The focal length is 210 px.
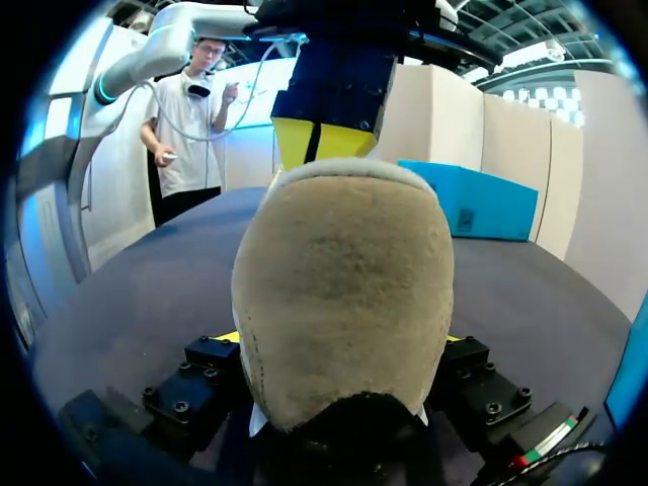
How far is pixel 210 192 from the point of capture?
966mm

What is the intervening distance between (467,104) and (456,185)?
186.8 cm

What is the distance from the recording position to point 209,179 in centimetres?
95.7

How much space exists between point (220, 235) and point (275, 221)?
34.4 centimetres

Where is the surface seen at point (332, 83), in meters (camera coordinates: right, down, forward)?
(-0.002, -0.073, 0.073)

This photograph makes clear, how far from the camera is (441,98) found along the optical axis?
1279mm

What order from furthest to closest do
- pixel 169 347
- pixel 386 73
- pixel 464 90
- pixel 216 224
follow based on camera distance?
pixel 464 90 → pixel 216 224 → pixel 169 347 → pixel 386 73

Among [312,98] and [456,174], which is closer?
[312,98]

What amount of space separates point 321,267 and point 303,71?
9.1 centimetres

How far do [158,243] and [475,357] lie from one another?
449mm

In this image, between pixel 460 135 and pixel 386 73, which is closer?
pixel 386 73

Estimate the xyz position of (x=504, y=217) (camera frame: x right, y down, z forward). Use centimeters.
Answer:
(38.2, -7.3, 37.5)

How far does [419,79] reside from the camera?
4.121 ft

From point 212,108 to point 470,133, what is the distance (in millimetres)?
2084

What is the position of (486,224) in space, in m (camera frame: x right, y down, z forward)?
(0.321, -0.054, 0.378)

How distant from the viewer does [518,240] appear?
1.323 ft

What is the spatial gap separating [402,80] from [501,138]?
3.672 feet

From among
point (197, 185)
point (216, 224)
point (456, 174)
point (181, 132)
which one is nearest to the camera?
point (456, 174)

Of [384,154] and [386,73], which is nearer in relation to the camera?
[386,73]

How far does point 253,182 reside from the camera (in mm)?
1803

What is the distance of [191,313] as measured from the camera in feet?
0.516

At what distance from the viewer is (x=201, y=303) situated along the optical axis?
17.3cm

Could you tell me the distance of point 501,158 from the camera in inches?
59.13
